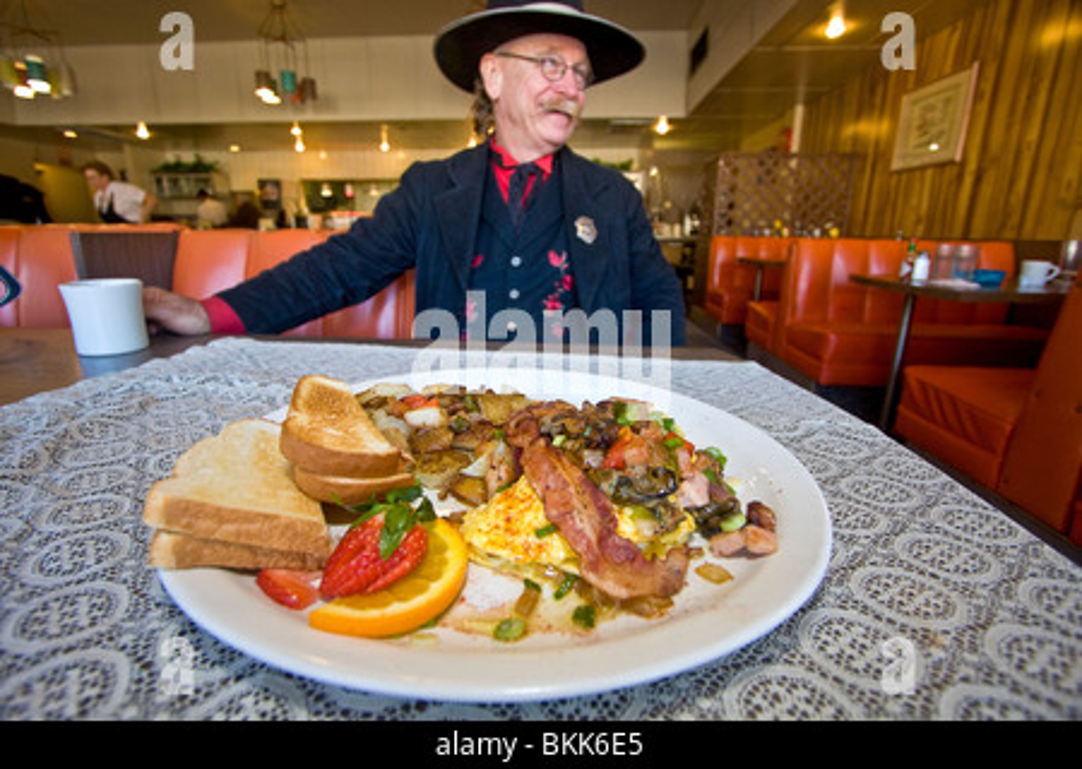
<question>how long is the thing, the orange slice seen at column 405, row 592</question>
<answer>around 6.8 centimetres</answer>
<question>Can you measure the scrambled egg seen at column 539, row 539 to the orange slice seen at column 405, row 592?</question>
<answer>Approximately 7.6 centimetres.</answer>
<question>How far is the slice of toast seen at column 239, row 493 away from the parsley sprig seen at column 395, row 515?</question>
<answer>About 7.7 centimetres.</answer>
